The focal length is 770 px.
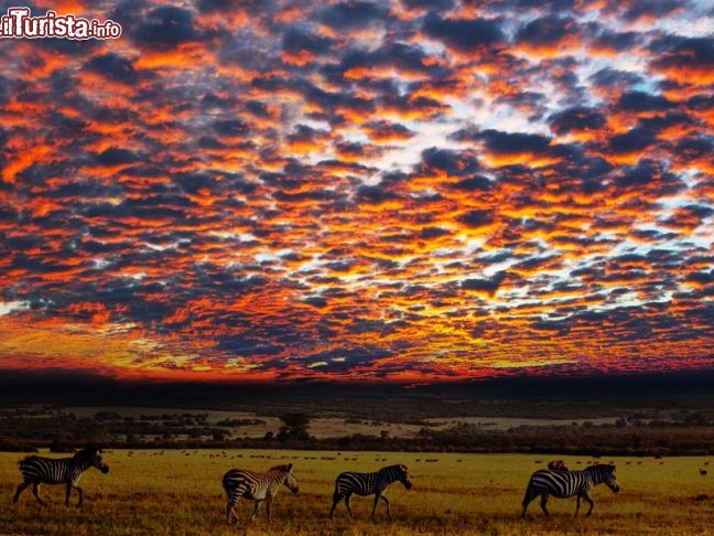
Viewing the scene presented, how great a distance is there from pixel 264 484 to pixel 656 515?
1870cm

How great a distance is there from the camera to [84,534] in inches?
1027

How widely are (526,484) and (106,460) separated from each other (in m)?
41.0

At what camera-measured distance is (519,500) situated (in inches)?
1696

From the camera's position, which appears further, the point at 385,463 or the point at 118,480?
the point at 385,463

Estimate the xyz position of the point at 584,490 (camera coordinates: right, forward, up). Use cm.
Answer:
(1074, 3650, -1049)

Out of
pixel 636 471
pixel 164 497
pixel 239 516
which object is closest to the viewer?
pixel 239 516

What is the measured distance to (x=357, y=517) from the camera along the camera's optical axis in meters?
33.3

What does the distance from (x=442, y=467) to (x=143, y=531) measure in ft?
159

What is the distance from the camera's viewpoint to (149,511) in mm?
32884

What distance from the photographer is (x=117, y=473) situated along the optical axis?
57145 millimetres

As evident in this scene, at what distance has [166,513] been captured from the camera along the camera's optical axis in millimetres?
32171

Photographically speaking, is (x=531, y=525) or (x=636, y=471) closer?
(x=531, y=525)

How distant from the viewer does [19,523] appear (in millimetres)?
28645

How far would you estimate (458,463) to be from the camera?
7862 centimetres

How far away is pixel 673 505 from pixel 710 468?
3857 centimetres

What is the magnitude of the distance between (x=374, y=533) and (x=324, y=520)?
454cm

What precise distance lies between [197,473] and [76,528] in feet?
103

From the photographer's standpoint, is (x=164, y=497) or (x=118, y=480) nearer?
(x=164, y=497)

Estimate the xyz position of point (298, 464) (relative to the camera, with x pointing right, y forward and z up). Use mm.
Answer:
(-5868, 76775, -19593)

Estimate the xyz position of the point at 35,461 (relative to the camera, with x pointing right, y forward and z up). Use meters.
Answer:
(-14.72, 35.29, -8.87)

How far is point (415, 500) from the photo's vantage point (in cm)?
4164

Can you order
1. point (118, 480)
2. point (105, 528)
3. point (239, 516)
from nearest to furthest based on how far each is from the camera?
point (105, 528), point (239, 516), point (118, 480)
